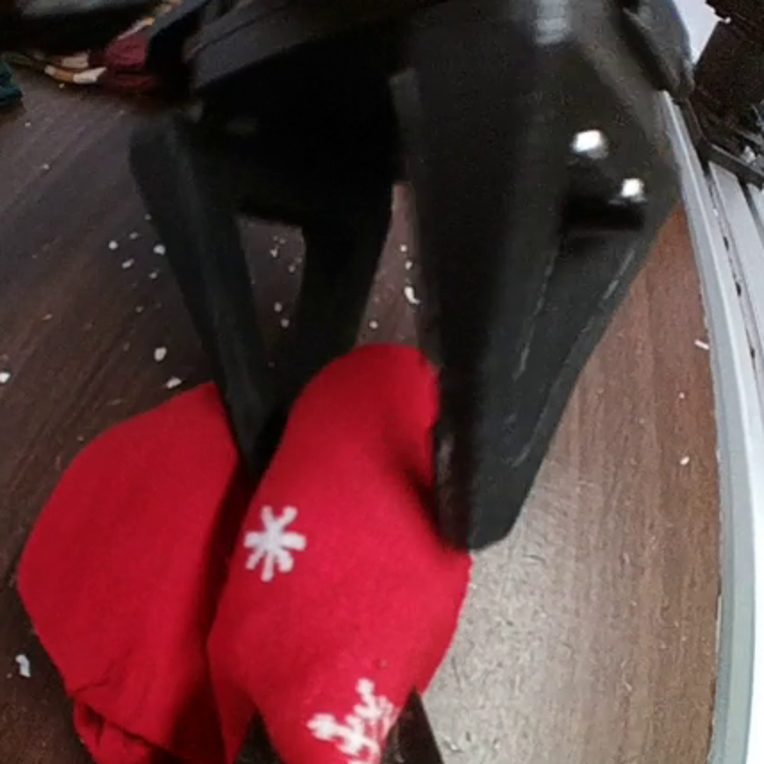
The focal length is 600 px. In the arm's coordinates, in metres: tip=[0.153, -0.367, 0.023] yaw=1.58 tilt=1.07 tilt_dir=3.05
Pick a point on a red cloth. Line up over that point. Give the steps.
Red cloth: at (345, 589)
Going straight down, the gripper lands at: (337, 708)
Offset right in the image ≈ -0.003 m
Offset up in the image ≈ 0.014 m
Image right, in the arm's axes = (cos(yaw), sin(yaw)) = (cos(1.58), sin(1.58)) = (-0.009, 1.000)
Image up, in the arm's axes = (-sin(yaw), cos(yaw)) = (-1.000, -0.009)
Move = offset right · image right + offset up · image up = -0.003 · (-0.009, 1.000) + 0.014 · (-1.000, -0.009) = (-0.014, -0.003) m
Target = tip + move = (0.153, -0.367) + (-0.014, -0.003) = (0.139, -0.370) m
Distance to move = √((-0.014)² + (-0.003)²) = 0.014 m
Lined up before the move (within 0.02 m)? 0.014 < 0.02, so yes
